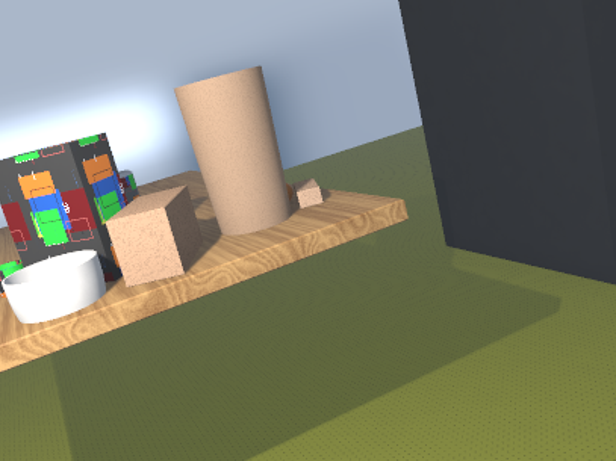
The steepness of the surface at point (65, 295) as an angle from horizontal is 86 deg.
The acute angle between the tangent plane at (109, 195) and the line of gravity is 0 deg.
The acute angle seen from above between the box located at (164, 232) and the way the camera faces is 3 deg.
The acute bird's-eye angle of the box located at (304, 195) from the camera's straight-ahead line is 2 deg.
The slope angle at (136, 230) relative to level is 90 deg.
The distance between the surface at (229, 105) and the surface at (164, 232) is 20.1 cm.
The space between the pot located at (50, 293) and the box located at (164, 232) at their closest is 2.4 cm.
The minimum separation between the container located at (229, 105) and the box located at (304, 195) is 1.6 cm.
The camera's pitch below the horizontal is 14 deg.
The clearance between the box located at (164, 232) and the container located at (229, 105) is 2.8 cm.
